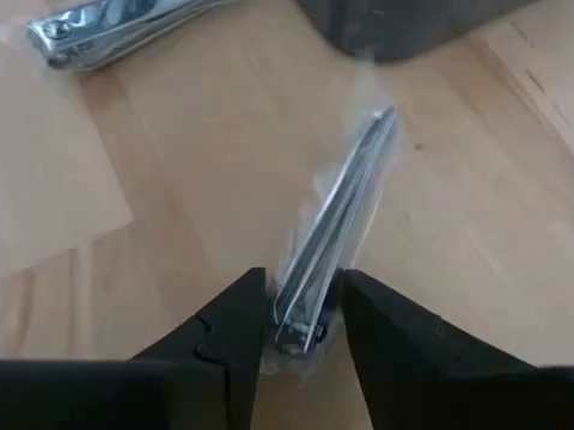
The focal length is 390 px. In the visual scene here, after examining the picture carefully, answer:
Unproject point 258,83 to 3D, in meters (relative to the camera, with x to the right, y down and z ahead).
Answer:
(-0.010, -0.046, 0.134)

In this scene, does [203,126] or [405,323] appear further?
[203,126]

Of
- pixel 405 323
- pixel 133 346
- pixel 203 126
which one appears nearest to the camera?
pixel 405 323

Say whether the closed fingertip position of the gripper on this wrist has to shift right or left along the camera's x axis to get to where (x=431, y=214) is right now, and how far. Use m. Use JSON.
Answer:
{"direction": "right", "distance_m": 0.037}

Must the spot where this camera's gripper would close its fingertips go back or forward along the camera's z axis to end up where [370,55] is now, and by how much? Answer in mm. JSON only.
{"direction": "forward", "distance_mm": 30}

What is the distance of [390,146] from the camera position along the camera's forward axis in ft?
0.420

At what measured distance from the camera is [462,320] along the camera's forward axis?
0.358 ft

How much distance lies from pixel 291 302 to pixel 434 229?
51 millimetres

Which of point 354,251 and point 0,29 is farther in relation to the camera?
point 0,29

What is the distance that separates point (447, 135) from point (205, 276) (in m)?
0.091

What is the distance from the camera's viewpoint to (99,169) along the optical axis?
4.70 inches

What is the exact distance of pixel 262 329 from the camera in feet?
0.306

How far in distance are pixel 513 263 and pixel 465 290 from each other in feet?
0.059

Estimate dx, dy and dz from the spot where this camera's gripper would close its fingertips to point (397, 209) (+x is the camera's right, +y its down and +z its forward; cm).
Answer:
(2.7, -2.1, 1.1)

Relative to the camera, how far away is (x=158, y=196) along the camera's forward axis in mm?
117

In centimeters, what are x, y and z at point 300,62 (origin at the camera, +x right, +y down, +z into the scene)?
(0.5, -5.4, 13.8)

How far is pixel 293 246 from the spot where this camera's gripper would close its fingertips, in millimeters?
12

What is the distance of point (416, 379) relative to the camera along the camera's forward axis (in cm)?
6.4

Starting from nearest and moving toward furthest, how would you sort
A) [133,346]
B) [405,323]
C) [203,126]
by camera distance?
1. [405,323]
2. [133,346]
3. [203,126]

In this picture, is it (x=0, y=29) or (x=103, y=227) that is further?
(x=0, y=29)

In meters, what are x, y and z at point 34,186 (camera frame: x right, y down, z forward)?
(-0.078, -0.009, 0.116)

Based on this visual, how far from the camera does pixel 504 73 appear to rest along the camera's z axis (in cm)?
14.2

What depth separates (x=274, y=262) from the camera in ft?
0.367

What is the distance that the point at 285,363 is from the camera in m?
0.101

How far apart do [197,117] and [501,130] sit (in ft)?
0.336

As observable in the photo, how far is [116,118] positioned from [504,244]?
0.128 meters

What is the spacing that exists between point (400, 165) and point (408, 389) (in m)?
0.076
